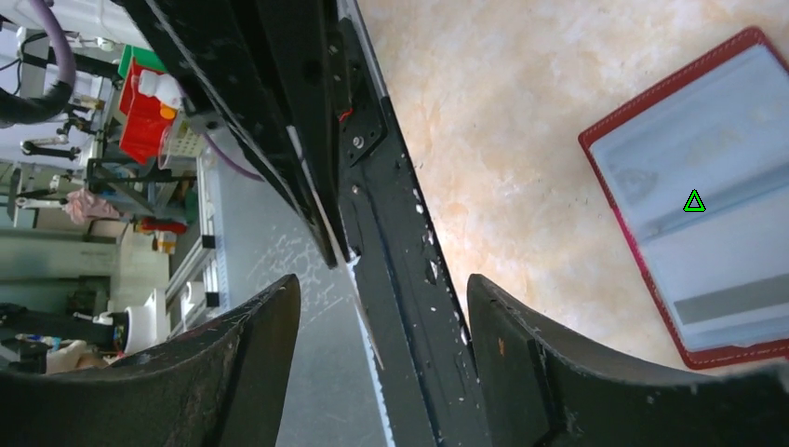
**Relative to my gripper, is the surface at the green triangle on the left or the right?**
Right

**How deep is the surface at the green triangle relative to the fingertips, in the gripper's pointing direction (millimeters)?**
~71 millimeters

